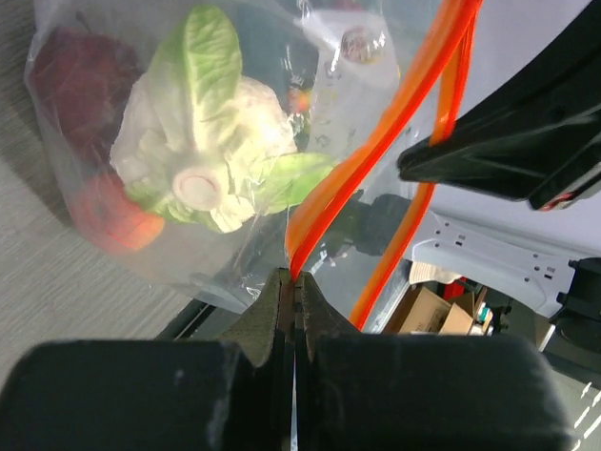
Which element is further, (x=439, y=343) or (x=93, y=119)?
(x=93, y=119)

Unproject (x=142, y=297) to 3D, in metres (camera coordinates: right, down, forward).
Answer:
(-0.160, 0.073, 0.378)

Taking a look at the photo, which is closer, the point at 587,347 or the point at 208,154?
the point at 208,154

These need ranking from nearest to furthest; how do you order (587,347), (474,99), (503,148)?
(503,148)
(587,347)
(474,99)

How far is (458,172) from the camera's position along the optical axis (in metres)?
0.214

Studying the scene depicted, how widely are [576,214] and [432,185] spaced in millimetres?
643

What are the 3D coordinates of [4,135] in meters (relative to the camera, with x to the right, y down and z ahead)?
(-0.201, -0.061, 0.251)

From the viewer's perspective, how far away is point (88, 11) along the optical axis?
244 mm

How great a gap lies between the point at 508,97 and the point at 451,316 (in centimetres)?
130.9

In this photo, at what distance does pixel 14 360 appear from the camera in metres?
0.297

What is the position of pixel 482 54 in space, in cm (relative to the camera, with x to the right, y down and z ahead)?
(30.0, -28.1, 61.2)

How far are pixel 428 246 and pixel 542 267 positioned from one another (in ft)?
0.431

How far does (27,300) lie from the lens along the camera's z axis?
0.957 feet

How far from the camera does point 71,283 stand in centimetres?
31.6

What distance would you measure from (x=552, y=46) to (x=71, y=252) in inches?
14.03

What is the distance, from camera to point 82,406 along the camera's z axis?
0.030m

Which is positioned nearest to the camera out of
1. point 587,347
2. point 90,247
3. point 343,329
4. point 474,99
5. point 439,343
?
point 439,343

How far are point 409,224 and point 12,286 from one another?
29.3cm

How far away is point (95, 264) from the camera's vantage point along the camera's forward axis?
329 mm

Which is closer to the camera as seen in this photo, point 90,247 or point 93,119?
point 93,119

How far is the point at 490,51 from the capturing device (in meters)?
0.601

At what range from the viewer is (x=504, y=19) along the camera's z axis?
559 mm

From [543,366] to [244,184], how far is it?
0.630 ft
